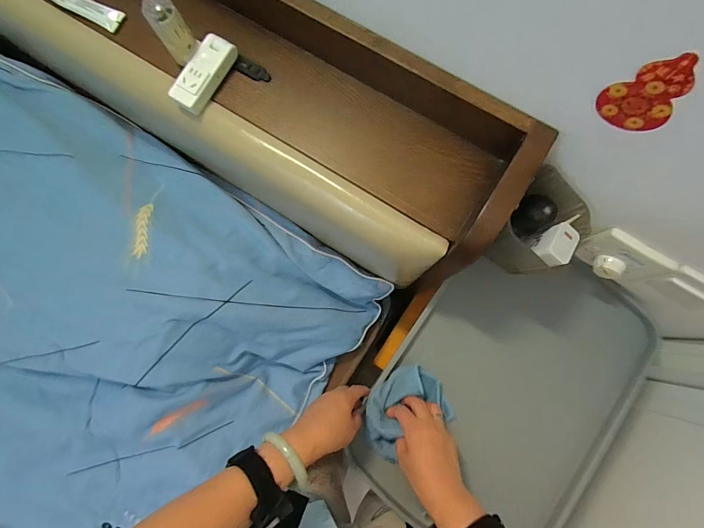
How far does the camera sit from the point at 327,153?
1.361ft

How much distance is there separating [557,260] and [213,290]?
47.6cm

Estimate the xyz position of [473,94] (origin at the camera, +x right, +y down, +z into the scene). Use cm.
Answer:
(12.3, -17.2, 36.0)

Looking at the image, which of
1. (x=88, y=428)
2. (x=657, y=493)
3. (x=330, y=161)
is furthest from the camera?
(x=88, y=428)

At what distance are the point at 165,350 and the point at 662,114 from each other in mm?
654

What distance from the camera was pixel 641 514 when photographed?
0.527 meters

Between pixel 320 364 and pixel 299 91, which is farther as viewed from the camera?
pixel 320 364

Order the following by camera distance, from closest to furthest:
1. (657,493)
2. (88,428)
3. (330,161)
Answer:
1. (330,161)
2. (657,493)
3. (88,428)

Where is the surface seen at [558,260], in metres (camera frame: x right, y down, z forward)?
(0.226, -0.004, 0.388)

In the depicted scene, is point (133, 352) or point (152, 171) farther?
point (152, 171)

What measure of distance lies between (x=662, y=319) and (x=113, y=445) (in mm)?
880

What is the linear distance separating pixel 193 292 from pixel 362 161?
0.336 metres

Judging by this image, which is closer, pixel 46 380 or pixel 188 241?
pixel 188 241

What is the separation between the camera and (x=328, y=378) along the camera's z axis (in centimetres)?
65.7

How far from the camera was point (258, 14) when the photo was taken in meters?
0.444

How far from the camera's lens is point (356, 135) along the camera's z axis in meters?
0.414

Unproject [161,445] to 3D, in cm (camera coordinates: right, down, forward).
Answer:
(-31.7, 30.1, 58.4)

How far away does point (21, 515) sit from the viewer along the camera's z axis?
631mm

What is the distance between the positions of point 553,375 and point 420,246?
338 millimetres

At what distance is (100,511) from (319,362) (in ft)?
1.516

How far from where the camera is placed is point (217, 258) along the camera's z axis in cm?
56.8

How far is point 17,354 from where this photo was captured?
0.646 m

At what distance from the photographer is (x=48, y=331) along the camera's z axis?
0.625 metres
